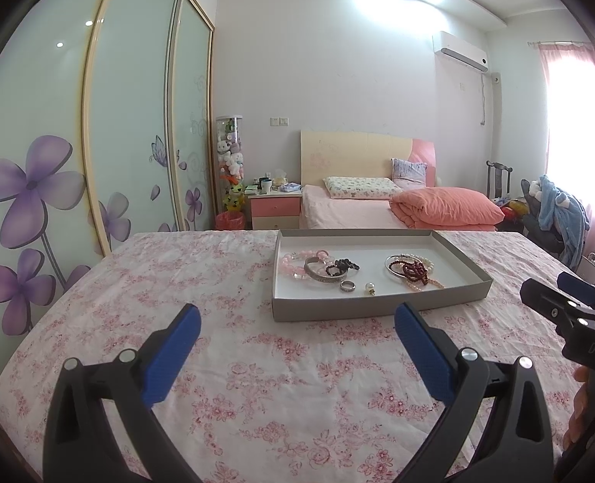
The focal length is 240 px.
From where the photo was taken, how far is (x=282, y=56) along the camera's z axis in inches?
70.01

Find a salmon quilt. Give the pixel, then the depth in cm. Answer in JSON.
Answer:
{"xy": [445, 209], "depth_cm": 114.5}

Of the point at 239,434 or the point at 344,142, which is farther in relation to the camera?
the point at 344,142

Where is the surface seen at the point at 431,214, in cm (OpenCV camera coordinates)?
(73.5, -14.7, 114.3)

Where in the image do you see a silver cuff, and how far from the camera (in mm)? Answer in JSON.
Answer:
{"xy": [323, 273], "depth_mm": 343}

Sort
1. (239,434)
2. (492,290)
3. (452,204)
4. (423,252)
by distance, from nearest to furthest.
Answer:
(239,434) < (492,290) < (423,252) < (452,204)

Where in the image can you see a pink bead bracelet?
(288, 258)

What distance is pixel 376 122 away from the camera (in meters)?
2.086

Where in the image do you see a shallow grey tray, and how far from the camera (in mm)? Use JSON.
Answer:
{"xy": [380, 305], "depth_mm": 258}

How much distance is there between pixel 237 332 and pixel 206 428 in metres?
0.120

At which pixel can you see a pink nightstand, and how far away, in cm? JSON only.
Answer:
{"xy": [275, 209], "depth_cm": 204.0}

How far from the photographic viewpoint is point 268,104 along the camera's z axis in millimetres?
1977

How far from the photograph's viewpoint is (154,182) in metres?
1.174

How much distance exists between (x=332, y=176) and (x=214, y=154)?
46.81 inches

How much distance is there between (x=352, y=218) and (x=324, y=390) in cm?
136.7

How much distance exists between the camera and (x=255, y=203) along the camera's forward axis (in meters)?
2.015

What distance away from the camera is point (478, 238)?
19.27 inches

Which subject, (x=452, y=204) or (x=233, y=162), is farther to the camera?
(x=233, y=162)

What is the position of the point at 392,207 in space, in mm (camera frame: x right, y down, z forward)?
(697, -248, 1623)

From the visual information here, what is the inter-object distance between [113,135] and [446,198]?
5.901 ft

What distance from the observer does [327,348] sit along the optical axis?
0.227m

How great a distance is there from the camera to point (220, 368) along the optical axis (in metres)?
0.198

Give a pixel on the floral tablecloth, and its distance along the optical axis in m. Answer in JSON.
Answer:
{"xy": [261, 374], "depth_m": 0.197}
